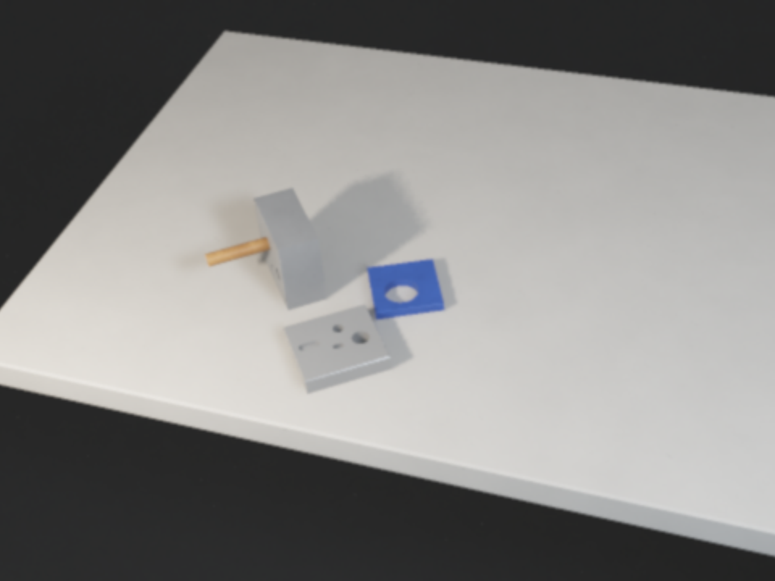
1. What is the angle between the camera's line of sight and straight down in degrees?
47°.
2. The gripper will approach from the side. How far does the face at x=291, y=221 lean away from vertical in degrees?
90°.
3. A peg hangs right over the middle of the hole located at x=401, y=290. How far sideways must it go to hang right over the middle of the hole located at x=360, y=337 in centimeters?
7.3 centimetres.
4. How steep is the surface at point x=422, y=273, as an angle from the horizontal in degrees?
0°.
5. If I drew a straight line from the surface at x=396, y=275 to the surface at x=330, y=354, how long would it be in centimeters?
11.8 centimetres.
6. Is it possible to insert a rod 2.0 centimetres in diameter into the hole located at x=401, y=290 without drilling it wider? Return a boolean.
True
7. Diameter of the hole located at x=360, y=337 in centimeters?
1.6 centimetres.
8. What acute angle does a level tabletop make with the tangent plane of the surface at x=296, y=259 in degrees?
90°.
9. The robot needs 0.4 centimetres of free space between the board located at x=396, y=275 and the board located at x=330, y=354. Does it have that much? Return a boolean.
True
